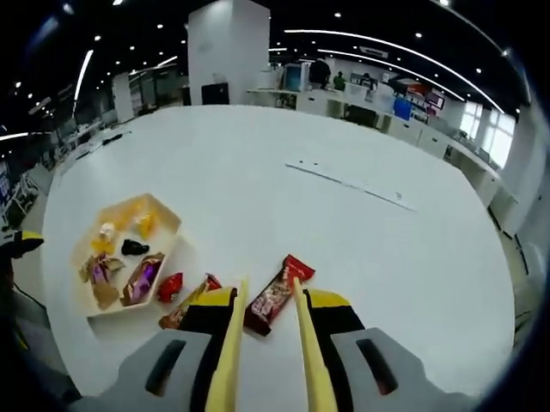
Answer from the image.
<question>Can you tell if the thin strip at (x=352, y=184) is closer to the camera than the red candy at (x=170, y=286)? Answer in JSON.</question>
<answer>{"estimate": false}</answer>
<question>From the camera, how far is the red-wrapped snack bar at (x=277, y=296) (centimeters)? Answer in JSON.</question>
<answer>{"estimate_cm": 16.4}</answer>
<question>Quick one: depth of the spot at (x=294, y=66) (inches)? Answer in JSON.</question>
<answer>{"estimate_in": 67.0}</answer>
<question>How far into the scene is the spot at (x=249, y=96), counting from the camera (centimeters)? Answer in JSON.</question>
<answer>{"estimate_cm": 239.9}</answer>
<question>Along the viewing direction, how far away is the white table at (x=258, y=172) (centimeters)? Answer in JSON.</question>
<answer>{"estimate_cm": 36.2}</answer>
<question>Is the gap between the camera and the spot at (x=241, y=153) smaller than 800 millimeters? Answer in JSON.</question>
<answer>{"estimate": true}</answer>
